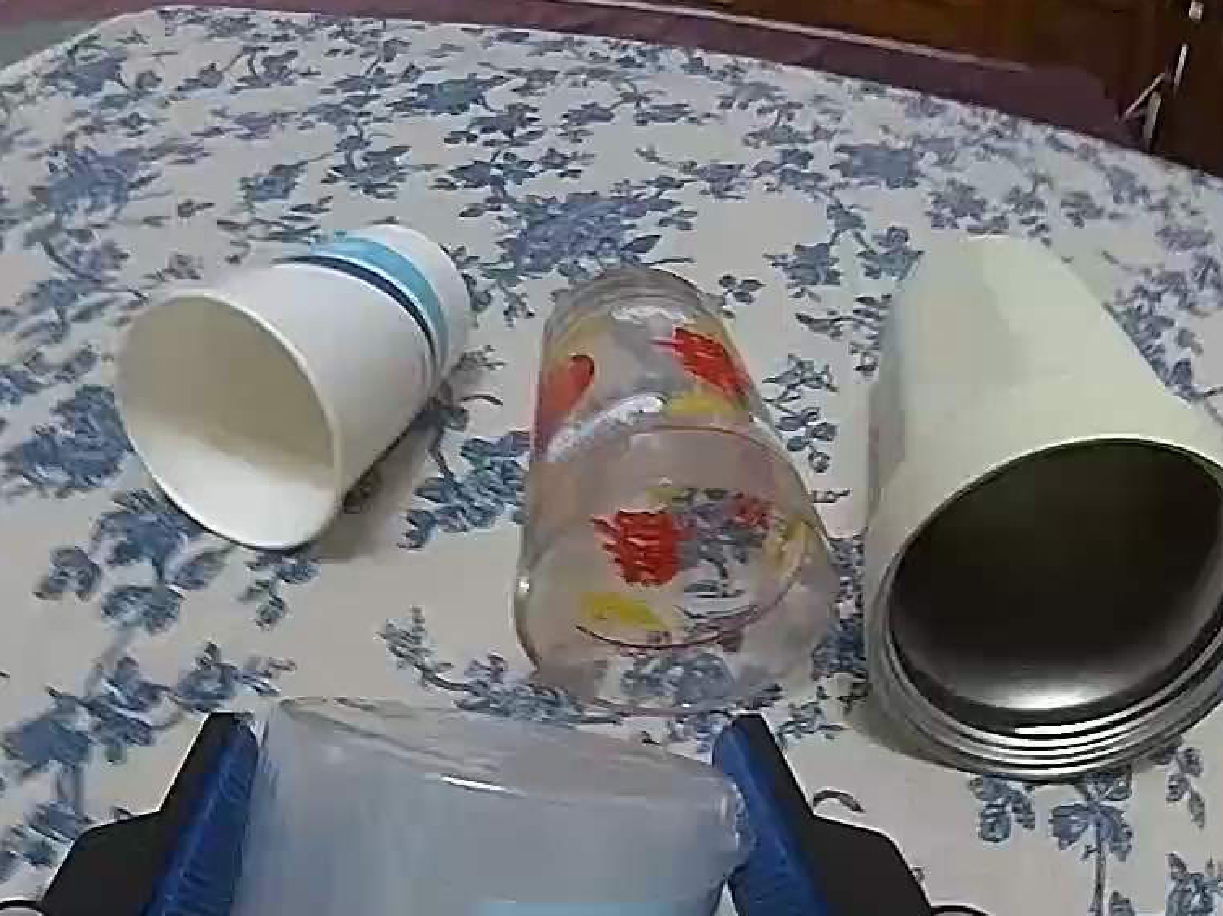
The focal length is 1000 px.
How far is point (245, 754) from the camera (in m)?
0.11
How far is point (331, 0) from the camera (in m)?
1.11
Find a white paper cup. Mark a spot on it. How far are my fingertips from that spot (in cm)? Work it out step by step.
Where the fingertips would meet: pixel (491, 766), depth ~ 12.9 cm
White paper cup: pixel (268, 383), depth ~ 23.0 cm
Forward = object depth - fingertip depth = 23.0 - 12.9 = 10.1 cm
Right of the fingertips ~ -5.2 cm
Down from the fingertips ~ -6.2 cm
Straight-line distance = sqrt(forward**2 + right**2 + down**2) = sqrt(10.1**2 + (-5.2)**2 + (-6.2)**2) = 12.9 cm
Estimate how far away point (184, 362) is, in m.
0.24
